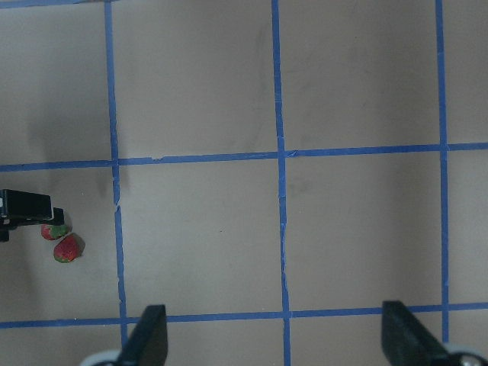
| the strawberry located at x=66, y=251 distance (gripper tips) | 43.4 cm |
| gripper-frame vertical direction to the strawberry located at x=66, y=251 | down |
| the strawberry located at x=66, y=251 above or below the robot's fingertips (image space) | above |
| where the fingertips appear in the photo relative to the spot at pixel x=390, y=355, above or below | above |
